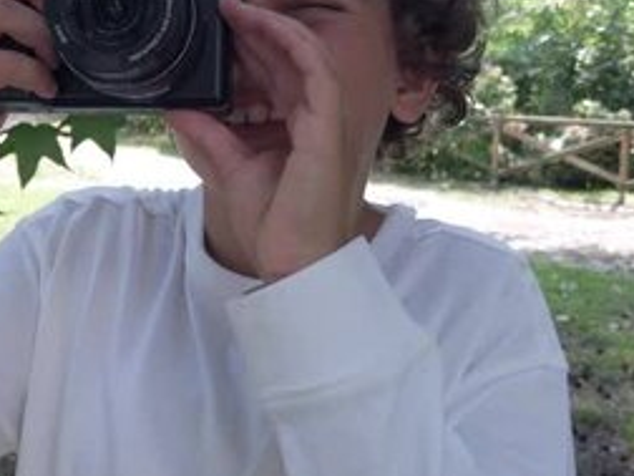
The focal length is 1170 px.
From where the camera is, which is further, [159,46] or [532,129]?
[532,129]

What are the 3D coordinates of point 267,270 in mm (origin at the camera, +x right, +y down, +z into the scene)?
(-47, 30, 1105)

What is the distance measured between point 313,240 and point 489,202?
14.8 m

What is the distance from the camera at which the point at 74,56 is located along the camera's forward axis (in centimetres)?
121

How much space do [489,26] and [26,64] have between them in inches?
33.6

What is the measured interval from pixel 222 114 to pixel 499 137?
55.2 feet

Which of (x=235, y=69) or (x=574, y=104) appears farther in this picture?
(x=574, y=104)

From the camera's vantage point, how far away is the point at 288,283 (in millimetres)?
1065

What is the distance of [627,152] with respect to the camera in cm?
1691

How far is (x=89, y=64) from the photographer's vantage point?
1.21 meters

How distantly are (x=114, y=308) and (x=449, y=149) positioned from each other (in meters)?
16.5

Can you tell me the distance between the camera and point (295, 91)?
3.92ft

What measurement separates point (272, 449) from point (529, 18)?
2014cm

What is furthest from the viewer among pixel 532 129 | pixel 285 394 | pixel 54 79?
pixel 532 129

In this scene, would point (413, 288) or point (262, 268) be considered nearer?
point (262, 268)

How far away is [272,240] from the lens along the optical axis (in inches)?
43.4

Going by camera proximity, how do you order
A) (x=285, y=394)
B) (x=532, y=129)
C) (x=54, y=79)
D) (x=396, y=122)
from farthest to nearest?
1. (x=532, y=129)
2. (x=396, y=122)
3. (x=54, y=79)
4. (x=285, y=394)

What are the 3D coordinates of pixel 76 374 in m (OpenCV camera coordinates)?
(-0.27, 0.15, 1.31)

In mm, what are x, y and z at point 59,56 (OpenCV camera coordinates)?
(-275, -193, 1226)

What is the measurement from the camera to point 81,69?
3.99ft

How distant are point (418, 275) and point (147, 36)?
41 cm

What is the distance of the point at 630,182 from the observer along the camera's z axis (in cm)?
1683

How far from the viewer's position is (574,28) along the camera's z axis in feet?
66.9
